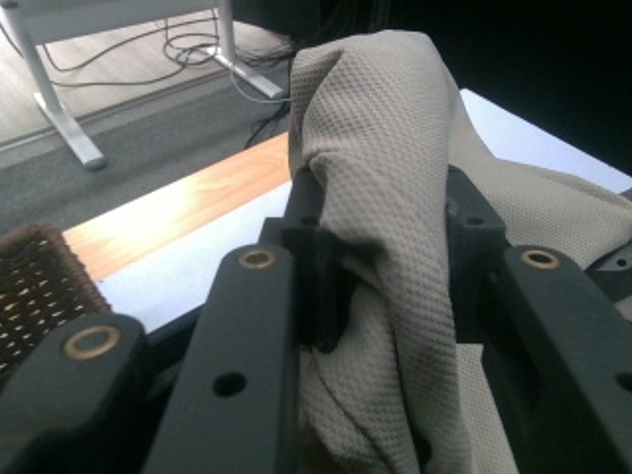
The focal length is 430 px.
Weighing point (x=354, y=395) against point (x=180, y=107) for camera distance, the nearer is point (x=354, y=395).
A straight line from point (x=226, y=332) to point (x=354, y=395) would be 3.4cm long.
The distance from the camera to point (x=226, y=332) is 6.2cm.
The nearer to the camera, of point (x=595, y=301) and point (x=273, y=157), is point (x=595, y=301).
From where the picture was taken, point (x=474, y=151) is about 15.1cm away.
Measured from the camera, point (x=243, y=24) is 244.9cm away.
